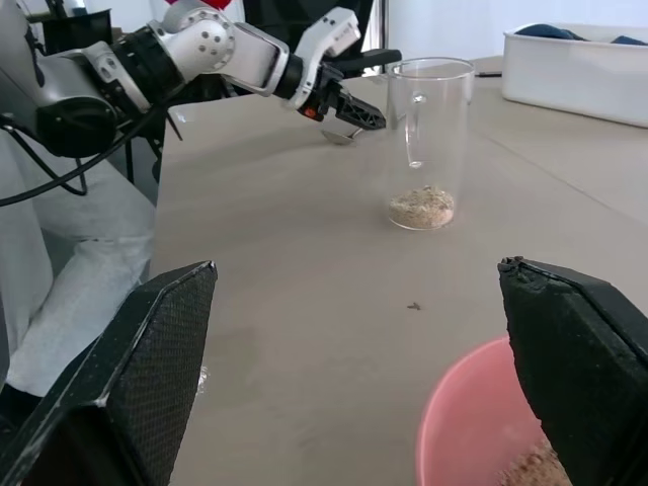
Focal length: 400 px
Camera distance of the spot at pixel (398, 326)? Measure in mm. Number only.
242
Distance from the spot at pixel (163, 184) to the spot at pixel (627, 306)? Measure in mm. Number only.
437
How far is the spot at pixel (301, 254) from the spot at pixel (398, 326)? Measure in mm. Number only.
103
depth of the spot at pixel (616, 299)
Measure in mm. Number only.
69
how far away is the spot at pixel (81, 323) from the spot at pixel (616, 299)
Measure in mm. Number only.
876
